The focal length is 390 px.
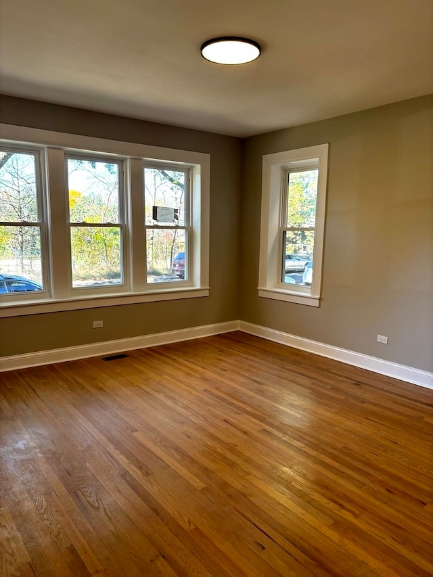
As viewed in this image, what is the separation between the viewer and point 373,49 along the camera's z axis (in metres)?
2.62

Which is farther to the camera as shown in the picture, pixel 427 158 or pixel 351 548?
pixel 427 158

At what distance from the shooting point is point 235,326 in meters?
5.73

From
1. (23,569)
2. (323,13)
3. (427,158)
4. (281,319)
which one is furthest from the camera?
(281,319)

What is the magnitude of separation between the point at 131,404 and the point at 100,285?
175 centimetres

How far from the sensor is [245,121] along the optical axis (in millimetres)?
4477

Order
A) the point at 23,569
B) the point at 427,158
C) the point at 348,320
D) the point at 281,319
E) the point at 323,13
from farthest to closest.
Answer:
1. the point at 281,319
2. the point at 348,320
3. the point at 427,158
4. the point at 323,13
5. the point at 23,569

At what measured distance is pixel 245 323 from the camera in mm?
5676

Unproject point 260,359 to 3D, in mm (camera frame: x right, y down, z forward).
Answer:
(501, 802, 4453)

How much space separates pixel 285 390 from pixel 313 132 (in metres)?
2.88

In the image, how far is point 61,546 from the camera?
1793 mm

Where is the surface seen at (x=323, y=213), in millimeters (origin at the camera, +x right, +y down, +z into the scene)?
(1203, -848, 4449)

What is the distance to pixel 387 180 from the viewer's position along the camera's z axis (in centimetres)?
386

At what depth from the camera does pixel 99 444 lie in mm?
2652

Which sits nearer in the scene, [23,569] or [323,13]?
[23,569]

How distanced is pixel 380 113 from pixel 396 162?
0.52 m

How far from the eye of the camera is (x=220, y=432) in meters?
2.83

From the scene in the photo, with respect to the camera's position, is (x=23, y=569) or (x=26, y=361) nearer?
(x=23, y=569)

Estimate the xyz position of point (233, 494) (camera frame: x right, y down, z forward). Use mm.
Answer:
(95, 1132, 2162)

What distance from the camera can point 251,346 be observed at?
4949 mm

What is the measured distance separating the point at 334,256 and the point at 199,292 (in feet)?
5.94

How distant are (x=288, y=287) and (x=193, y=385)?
2.08m

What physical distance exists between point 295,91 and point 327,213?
1.43 metres
